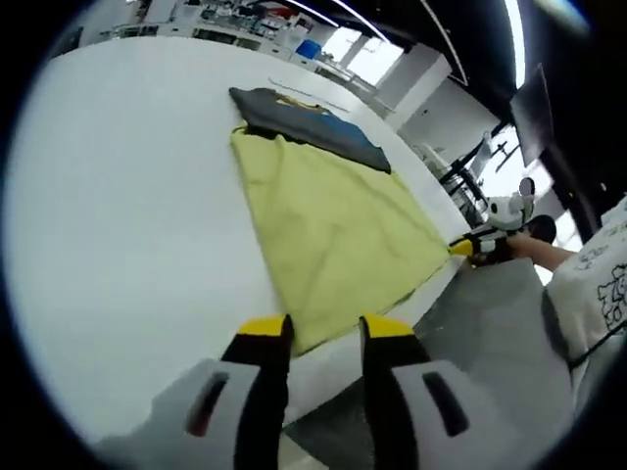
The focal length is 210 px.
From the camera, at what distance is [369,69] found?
428.2cm

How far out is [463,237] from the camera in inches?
14.17

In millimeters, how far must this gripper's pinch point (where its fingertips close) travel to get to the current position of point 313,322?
19

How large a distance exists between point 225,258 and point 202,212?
41 millimetres

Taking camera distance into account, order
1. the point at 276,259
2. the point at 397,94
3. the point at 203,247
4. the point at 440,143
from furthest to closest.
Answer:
the point at 440,143 > the point at 397,94 > the point at 276,259 > the point at 203,247

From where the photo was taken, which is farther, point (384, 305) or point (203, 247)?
point (384, 305)

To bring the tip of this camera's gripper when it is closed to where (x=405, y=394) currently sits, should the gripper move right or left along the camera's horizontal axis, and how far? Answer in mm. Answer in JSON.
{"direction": "right", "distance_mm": 28}

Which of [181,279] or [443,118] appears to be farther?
[443,118]

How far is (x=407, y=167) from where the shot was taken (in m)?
0.578

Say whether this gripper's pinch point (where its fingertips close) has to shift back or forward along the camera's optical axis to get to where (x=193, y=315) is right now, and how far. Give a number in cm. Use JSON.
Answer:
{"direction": "back", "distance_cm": 3.0}

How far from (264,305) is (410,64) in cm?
496.2

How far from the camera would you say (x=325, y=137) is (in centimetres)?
32.6

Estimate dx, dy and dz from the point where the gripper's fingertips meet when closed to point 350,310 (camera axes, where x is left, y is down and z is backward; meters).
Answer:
(-0.025, 0.016, -0.034)

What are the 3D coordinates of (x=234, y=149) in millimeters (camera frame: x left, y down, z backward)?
(96, -88, -198)

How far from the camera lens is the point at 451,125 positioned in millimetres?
3707

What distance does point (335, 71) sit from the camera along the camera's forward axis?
2369 millimetres

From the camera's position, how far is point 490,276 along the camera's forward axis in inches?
11.49

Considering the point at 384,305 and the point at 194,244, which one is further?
the point at 384,305

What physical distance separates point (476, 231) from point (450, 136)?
15.955 feet

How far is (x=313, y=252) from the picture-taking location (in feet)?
0.570

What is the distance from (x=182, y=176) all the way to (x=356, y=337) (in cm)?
19.6

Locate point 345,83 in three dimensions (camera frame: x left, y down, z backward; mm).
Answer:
(-321, -2064, -2369)

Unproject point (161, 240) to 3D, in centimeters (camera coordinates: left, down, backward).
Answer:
(10.6, 0.7, -10.5)

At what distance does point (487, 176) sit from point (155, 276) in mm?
4342

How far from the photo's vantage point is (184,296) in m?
0.097

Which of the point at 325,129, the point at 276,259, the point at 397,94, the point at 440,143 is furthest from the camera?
the point at 440,143

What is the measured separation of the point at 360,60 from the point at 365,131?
599.8 centimetres
